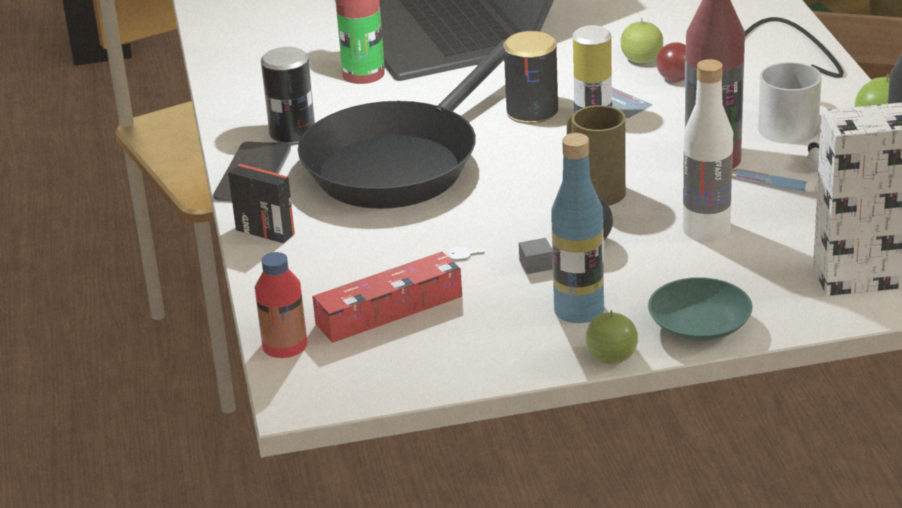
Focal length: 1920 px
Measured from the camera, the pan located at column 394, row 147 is 2.6 meters away.
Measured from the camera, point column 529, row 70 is 2.6 meters away.
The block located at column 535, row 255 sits 2.3 meters from the camera.
